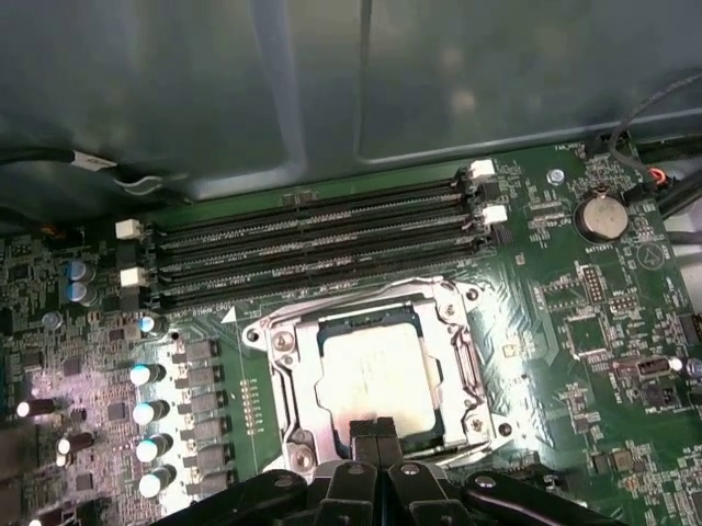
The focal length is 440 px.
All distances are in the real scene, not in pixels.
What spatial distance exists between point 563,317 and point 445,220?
0.214 feet

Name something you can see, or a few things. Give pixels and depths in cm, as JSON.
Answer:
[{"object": "silvery cover", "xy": [460, 356], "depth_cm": 17.7}, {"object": "chip", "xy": [376, 377], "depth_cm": 17.1}, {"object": "green board", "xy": [572, 319], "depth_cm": 18.7}]

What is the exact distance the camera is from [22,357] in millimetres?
176

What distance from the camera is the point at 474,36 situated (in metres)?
0.124

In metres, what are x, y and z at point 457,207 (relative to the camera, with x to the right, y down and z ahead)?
(0.048, -0.026, 0.190)

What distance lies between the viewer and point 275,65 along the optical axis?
0.122 metres

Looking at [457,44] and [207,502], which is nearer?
[207,502]

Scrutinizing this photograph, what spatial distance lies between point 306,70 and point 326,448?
13.3 centimetres

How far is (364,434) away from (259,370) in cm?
5.2

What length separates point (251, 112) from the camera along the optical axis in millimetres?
142

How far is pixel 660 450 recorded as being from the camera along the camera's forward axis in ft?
0.578

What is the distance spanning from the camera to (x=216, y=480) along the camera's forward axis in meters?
0.164

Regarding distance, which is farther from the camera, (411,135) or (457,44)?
(411,135)

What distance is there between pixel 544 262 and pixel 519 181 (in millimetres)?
39

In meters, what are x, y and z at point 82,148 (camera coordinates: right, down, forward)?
(-0.090, -0.040, 0.146)

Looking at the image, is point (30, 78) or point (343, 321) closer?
point (30, 78)

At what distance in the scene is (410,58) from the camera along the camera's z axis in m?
0.129

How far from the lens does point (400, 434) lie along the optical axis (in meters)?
0.168
